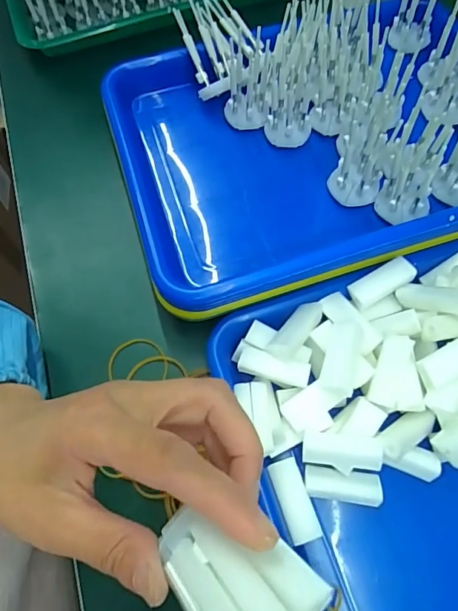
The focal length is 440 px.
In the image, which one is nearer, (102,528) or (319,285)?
(102,528)

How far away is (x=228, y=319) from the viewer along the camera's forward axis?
310 mm

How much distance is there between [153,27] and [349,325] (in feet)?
1.345

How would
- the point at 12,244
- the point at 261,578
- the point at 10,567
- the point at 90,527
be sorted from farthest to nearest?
the point at 12,244, the point at 10,567, the point at 90,527, the point at 261,578

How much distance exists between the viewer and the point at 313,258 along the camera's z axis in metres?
0.295

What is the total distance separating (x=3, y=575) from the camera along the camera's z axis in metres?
0.238

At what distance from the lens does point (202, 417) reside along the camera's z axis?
0.186m

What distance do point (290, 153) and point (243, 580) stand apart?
0.310m

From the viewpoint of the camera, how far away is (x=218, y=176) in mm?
358

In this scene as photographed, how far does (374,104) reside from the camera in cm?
35.4

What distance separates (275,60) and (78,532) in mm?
362

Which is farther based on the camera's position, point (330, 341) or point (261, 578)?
point (330, 341)

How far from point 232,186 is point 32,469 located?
25.0 centimetres

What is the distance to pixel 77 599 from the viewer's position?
11.79 inches

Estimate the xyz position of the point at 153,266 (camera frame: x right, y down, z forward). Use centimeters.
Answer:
(-5.2, -2.8, 30.2)

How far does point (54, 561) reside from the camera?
290 mm

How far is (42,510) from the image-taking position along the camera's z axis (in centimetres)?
17.9

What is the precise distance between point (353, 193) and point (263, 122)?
0.346 ft

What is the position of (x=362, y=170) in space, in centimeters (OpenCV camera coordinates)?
(10.3, -10.5, 33.2)

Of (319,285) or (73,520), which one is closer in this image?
(73,520)

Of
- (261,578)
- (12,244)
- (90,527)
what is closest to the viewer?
(261,578)

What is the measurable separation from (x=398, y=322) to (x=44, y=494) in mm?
229

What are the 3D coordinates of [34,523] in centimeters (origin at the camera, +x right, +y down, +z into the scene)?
(-7.6, 8.4, 17.8)
